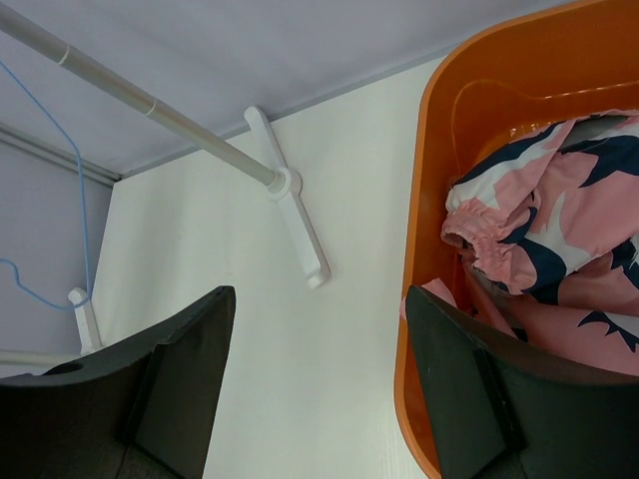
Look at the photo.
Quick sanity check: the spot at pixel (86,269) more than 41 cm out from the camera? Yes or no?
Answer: Yes
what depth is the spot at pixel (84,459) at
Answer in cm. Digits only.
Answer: 6.2
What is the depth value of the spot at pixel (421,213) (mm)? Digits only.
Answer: 332
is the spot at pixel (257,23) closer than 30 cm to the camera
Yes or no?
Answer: No
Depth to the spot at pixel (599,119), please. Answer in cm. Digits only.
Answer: 31.3
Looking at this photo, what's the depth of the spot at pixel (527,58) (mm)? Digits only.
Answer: 359
